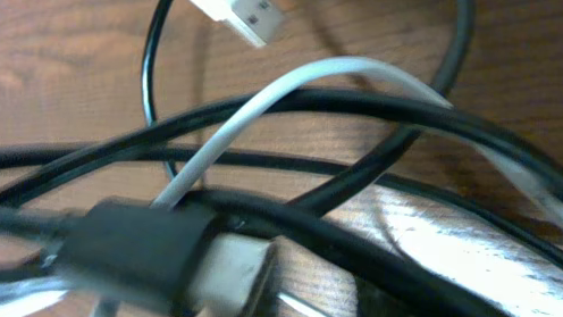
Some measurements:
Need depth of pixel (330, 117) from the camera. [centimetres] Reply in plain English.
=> Measured from the camera, pixel (330, 117) is 13.5 centimetres away.
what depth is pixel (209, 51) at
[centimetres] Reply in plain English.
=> The range from the camera to pixel (209, 51) is 16.8 centimetres.
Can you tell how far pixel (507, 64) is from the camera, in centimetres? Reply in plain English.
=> Pixel (507, 64) is at a depth of 9.9 centimetres.
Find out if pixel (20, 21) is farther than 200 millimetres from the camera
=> yep
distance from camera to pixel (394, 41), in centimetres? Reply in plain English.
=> Looking through the camera, pixel (394, 41) is about 11.8 centimetres away.
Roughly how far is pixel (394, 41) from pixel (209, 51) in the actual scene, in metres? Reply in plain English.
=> The real-world distance between pixel (394, 41) and pixel (209, 51) is approximately 0.087 metres.
